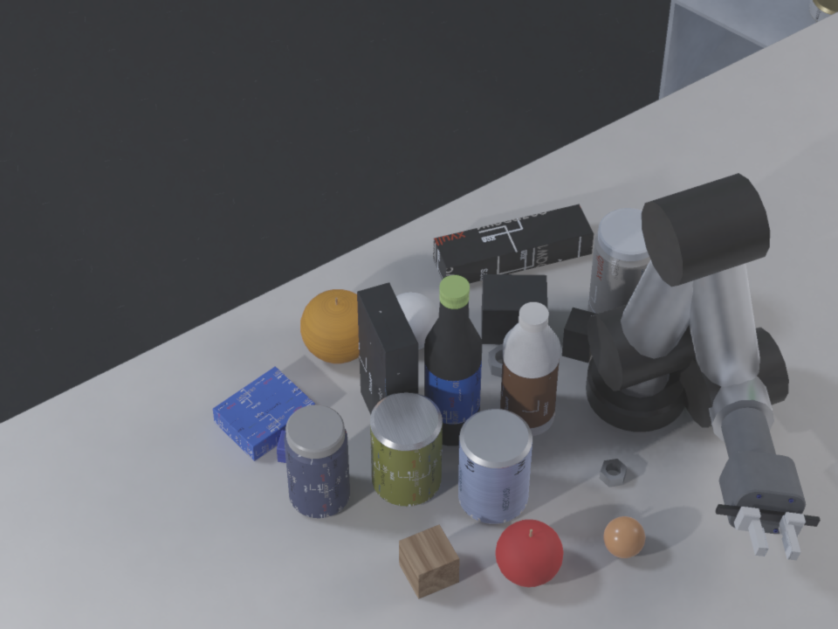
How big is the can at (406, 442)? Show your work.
Real span ≈ 12.4 cm
Edge pixels: (406, 392), (406, 506)
Apparent span = 506 - 392 = 114 px
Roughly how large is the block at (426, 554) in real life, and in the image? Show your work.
Real span ≈ 6.3 cm
Edge pixels: (417, 533), (441, 589)
Apparent span = √((441 - 417)² + (589 - 533)²) = 61 px
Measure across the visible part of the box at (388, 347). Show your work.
Real span ≈ 11.5 cm
Edge pixels: (386, 283), (390, 394)
Apparent span = √((390 - 386)² + (394 - 283)²) = 111 px
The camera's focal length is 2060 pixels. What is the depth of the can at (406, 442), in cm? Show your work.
Distance = focal length × real span / apparent span = 2060 × 12.4 / 114 = 224.1 cm
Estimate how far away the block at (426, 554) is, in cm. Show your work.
Distance = focal length × real span / apparent span = 2060 × 6.3 / 61 = 212.8 cm
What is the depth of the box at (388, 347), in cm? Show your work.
Distance = focal length × real span / apparent span = 2060 × 11.5 / 111 = 213.4 cm
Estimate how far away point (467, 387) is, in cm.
214.8
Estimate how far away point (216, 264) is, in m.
3.541
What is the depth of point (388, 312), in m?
2.115
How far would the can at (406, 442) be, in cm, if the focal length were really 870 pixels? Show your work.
Distance = focal length × real span / apparent span = 870 × 12.4 / 114 = 94.6 cm
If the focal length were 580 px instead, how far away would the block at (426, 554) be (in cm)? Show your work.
Distance = focal length × real span / apparent span = 580 × 6.3 / 61 = 59.9 cm
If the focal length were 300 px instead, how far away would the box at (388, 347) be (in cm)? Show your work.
Distance = focal length × real span / apparent span = 300 × 11.5 / 111 = 31.1 cm
